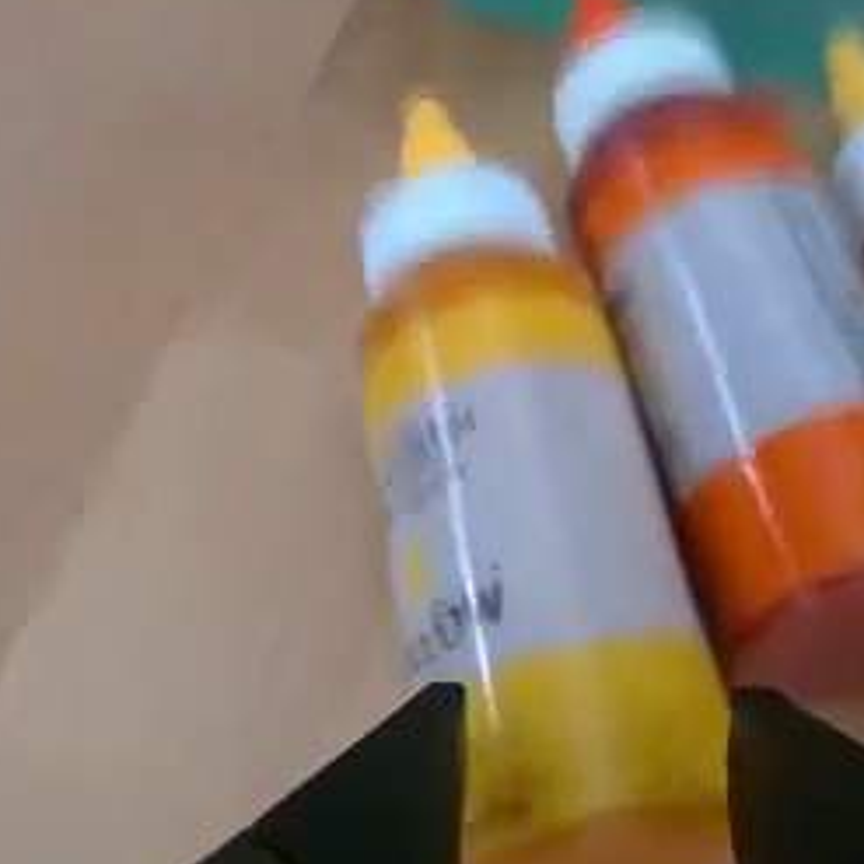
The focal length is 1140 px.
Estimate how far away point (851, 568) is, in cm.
12.5
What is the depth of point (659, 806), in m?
0.115
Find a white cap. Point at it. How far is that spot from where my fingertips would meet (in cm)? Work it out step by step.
Where the fingertips would meet: at (591, 737), depth ≈ 11.0 cm
White cap: at (659, 57), depth ≈ 17.1 cm
Ahead = object depth − fingertip depth = 17.1 − 11.0 = 6.1 cm
Right of the fingertips ≈ 1.6 cm
Down from the fingertips ≈ -9.2 cm
Distance = √(ahead² + right² + down²) = √(6.1² + 1.6² + (-9.2)²) = 11.2 cm
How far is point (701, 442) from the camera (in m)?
0.138
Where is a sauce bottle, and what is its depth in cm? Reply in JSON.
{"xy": [837, 512], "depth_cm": 12.7}
